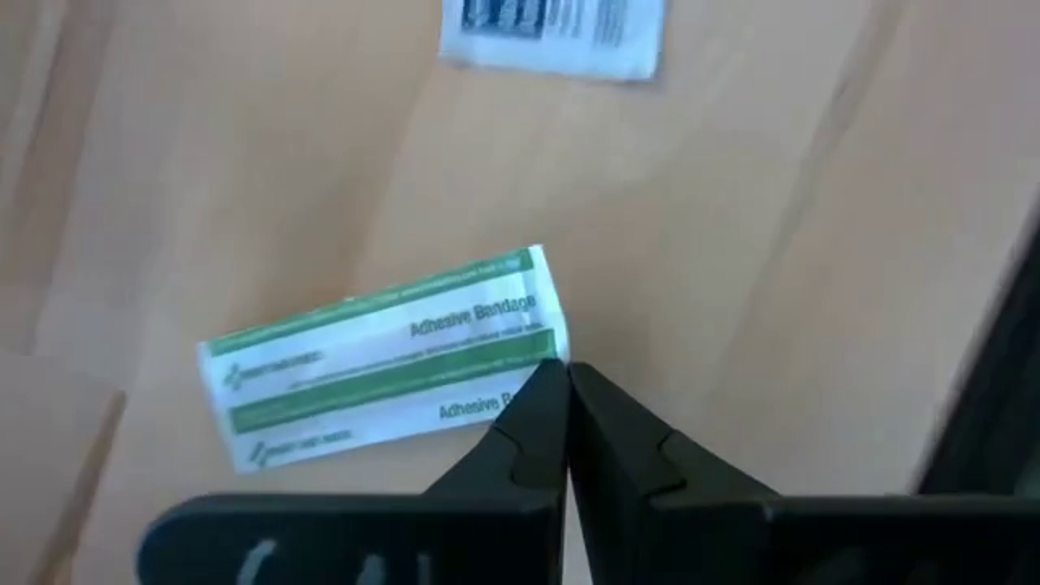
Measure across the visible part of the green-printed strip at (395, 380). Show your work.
Actual size ≈ 7.8 cm
Opposite edges: (231, 420), (555, 343)
Size in the image = √((555 − 231)² + (420 − 343)²) = 333 px
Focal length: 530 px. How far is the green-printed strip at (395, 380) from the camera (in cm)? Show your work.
Distance = focal length × actual size / size in the image = 530 × 7.8 / 333 = 12.4 cm
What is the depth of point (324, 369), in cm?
11.9
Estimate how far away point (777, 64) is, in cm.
11.3
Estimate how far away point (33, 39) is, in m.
0.122
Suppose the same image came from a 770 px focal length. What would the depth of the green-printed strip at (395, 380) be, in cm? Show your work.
Distance = focal length × actual size / size in the image = 770 × 7.8 / 333 = 18.0 cm
